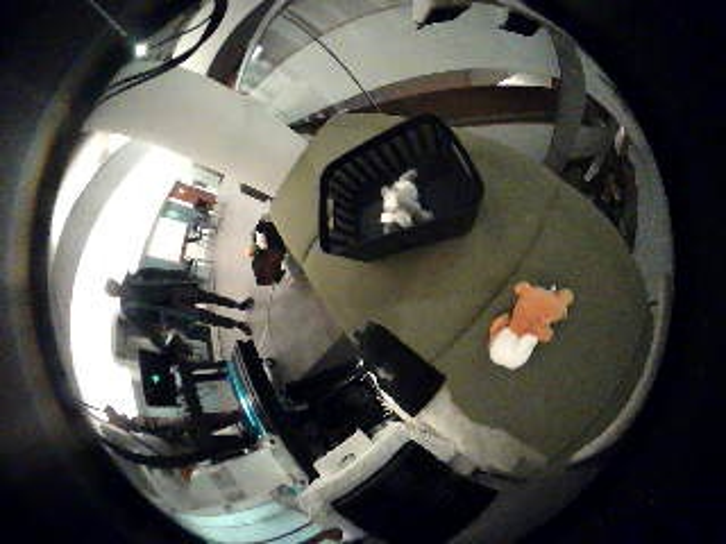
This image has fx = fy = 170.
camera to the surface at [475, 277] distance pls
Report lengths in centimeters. ~33.6 cm
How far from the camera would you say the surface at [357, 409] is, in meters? ~0.531 m
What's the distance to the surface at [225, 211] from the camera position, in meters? ~3.861 m
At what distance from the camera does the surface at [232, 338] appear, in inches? ~83.6 in
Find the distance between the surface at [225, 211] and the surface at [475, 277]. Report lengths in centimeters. ~555.1 cm
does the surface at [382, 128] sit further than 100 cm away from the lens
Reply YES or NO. NO
